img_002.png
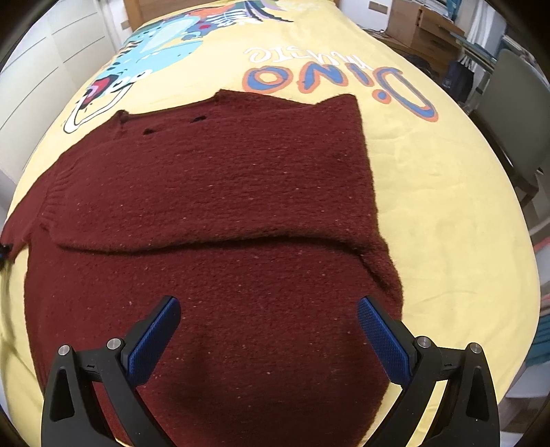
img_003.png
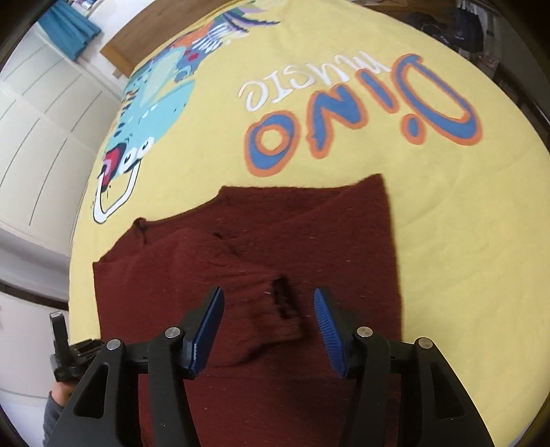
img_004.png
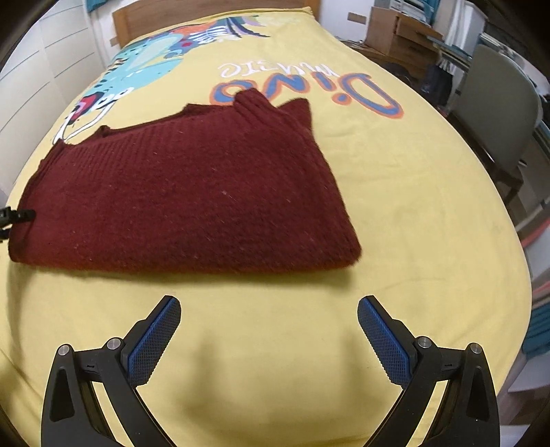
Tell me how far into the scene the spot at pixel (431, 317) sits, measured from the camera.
14.6 cm
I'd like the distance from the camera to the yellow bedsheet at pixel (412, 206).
20.0 cm
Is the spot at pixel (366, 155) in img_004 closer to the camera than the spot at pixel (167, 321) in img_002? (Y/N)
N
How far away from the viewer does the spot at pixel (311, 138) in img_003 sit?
24.5 cm
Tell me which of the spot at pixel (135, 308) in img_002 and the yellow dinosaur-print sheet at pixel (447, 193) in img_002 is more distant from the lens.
the yellow dinosaur-print sheet at pixel (447, 193) in img_002
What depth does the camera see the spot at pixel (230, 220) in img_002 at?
17.2 cm
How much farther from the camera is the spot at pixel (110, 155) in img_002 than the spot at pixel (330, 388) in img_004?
9.1 cm
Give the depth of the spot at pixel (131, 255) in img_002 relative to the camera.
17.0 cm
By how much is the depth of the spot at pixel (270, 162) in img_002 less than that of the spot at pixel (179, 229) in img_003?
7.7 cm
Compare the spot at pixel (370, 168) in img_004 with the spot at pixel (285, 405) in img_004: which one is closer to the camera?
the spot at pixel (285, 405) in img_004
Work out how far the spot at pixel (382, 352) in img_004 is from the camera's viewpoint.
7.3 cm
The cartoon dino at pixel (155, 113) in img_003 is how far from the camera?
51.9 cm
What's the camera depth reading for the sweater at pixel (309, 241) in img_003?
19.0 cm
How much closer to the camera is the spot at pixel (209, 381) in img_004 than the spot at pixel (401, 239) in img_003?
4.5 cm
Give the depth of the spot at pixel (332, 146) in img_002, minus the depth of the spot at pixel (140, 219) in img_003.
-11.6 cm
